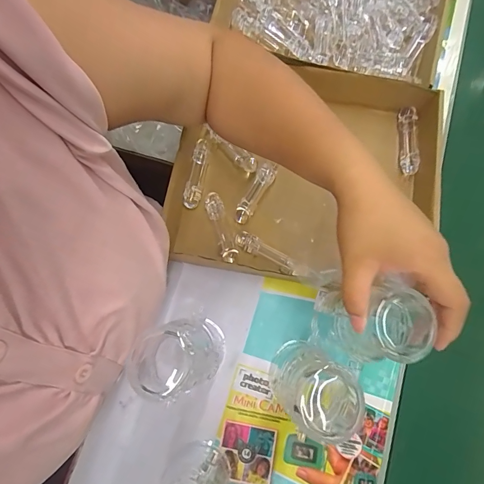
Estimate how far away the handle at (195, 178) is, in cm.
46.5
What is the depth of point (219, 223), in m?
0.442
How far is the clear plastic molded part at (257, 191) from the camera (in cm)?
46.2
